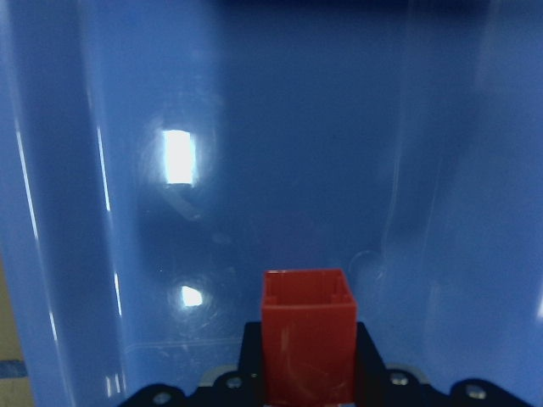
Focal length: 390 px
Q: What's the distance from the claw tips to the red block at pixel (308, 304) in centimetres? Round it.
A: 3 cm
